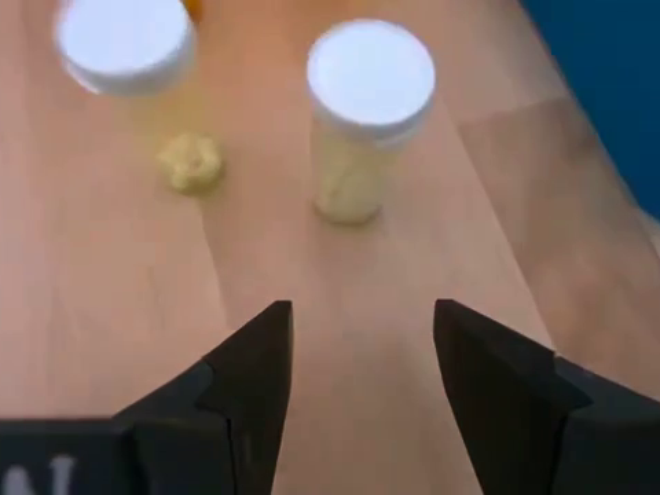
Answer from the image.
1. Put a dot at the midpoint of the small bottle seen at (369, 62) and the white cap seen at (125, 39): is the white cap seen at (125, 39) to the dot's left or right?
left
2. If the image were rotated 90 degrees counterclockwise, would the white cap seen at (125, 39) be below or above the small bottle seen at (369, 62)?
below
